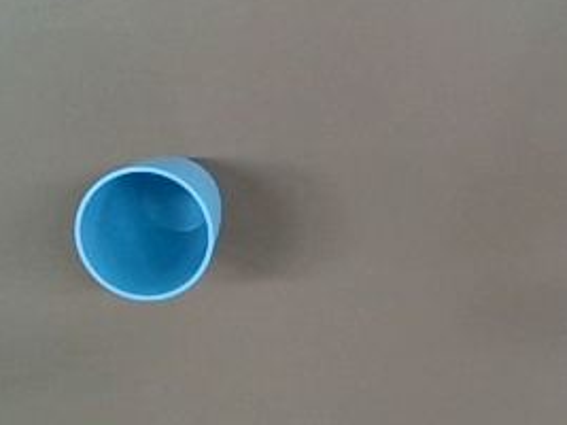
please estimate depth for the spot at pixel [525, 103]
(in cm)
~53.7 centimeters
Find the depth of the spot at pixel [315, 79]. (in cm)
~54.9 centimeters
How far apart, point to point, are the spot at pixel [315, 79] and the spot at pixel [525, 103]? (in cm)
~14.2 centimeters
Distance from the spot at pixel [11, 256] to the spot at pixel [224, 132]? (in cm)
~17.7 centimeters
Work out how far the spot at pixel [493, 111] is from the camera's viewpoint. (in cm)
~54.1 centimeters
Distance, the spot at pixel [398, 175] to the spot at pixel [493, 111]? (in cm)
~7.7 centimeters
